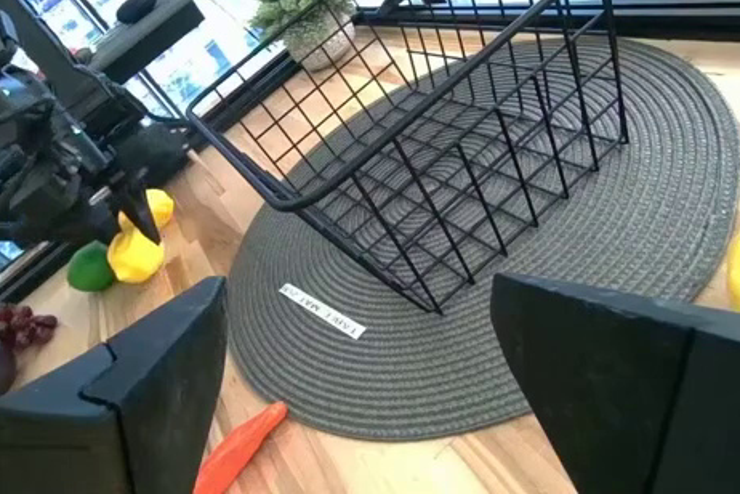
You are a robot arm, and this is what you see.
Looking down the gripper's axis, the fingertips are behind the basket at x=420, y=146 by 13 inches.
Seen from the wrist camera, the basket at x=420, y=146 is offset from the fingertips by 3 inches to the right.
